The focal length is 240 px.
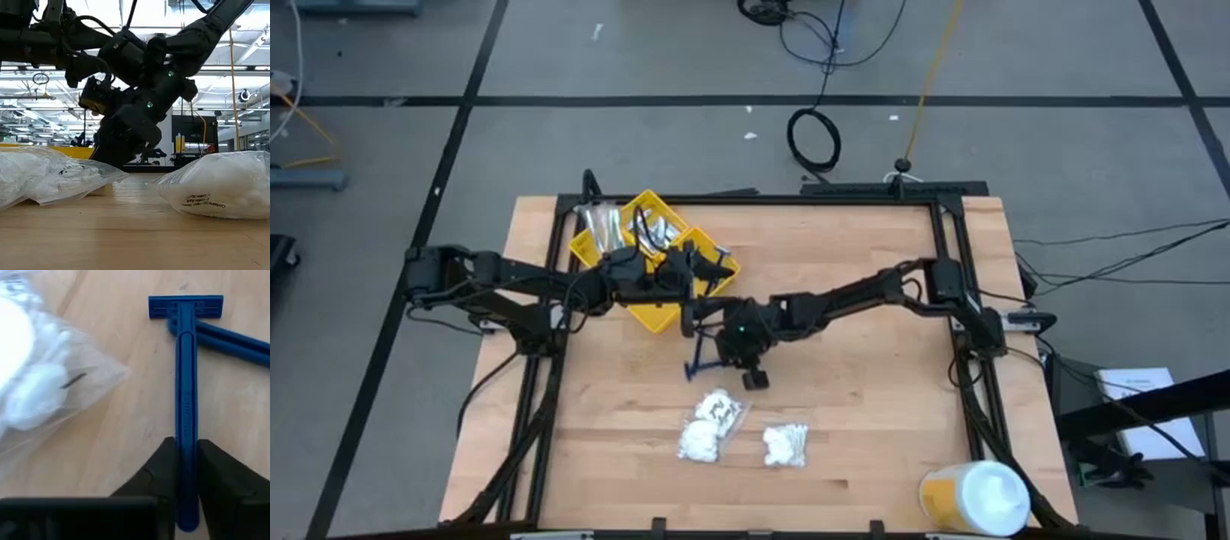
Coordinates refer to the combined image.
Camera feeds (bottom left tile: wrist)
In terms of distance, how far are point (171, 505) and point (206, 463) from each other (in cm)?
2.3

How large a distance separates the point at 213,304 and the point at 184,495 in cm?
9.7

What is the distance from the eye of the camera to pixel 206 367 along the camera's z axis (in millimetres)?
126

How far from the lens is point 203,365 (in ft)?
0.413

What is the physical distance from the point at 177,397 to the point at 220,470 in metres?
0.042

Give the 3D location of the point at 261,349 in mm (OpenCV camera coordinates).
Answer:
(65, -29, 118)

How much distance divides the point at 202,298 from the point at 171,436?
0.242 ft

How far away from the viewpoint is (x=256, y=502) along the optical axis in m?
0.050

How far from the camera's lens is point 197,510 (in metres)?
0.092

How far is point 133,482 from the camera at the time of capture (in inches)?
2.58

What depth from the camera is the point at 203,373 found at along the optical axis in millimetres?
125

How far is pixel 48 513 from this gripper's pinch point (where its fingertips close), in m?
0.079

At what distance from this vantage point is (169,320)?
0.422 ft

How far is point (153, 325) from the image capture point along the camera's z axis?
0.434 ft

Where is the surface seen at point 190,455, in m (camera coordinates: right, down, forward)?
(0.023, 0.021, 0.097)

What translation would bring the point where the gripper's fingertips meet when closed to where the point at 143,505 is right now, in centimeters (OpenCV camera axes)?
(-2.1, -0.5, -7.3)

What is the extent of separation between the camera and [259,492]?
0.056 meters

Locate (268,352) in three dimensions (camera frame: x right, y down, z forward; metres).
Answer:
(0.069, -0.027, 0.118)
